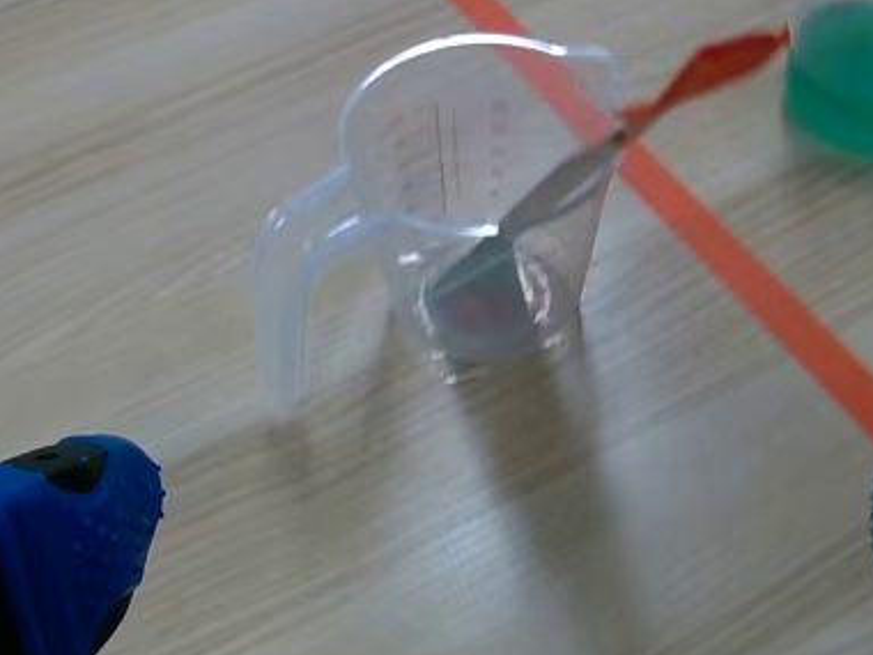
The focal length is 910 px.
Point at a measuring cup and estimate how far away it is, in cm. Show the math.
Position in the image: (446, 134)
Opposite edges: (435, 42), (435, 361)
Size in pixels = 361 − 42 = 319 px
True size ≈ 11.4 cm
Distance = focal length × true size / size in pixels = 910 × 11.4 / 319 = 32.5 cm
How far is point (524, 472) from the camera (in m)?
0.322
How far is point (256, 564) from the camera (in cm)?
31.0
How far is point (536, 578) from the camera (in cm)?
30.2
